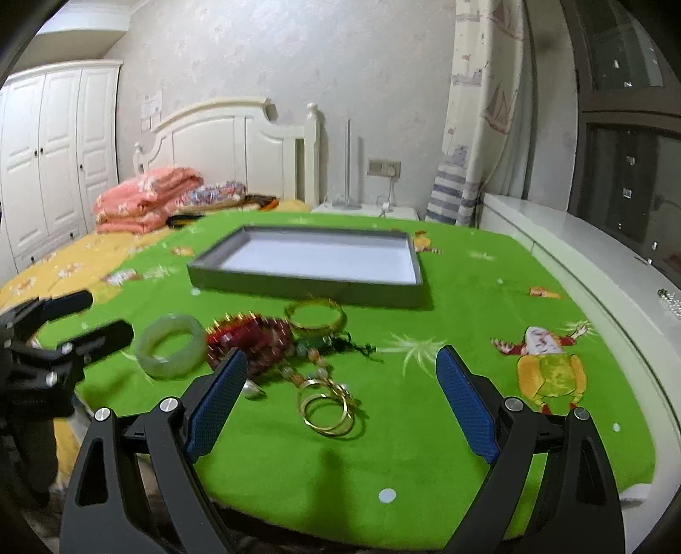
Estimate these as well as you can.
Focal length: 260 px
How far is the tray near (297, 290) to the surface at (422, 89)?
51.1 in
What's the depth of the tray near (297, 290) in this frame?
11.2 in
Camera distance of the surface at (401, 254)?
15.6 in
